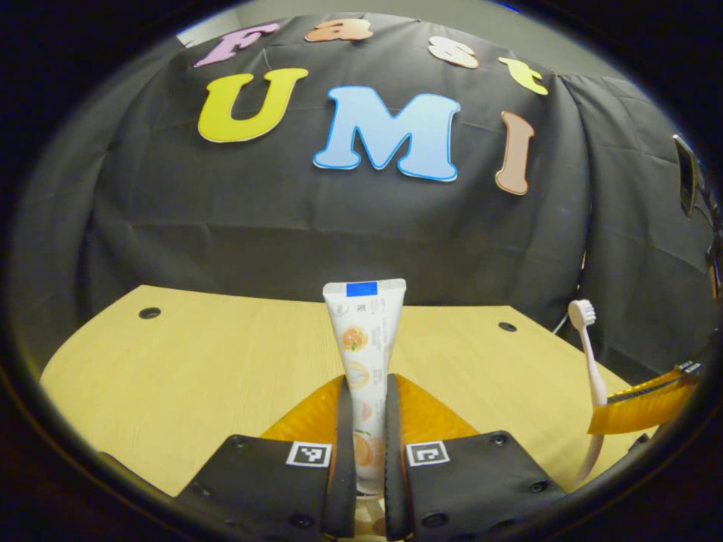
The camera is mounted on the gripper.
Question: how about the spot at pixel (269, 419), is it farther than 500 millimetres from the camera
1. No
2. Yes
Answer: 1

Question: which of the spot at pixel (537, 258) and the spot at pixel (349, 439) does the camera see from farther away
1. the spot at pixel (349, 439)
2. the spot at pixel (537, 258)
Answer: 2

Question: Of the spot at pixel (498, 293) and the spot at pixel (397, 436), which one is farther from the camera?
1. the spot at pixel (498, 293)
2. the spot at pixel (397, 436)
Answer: 1

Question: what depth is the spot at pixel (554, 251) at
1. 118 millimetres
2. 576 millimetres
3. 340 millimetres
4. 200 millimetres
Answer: 2

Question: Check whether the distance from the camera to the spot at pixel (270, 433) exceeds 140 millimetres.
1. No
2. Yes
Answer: 1

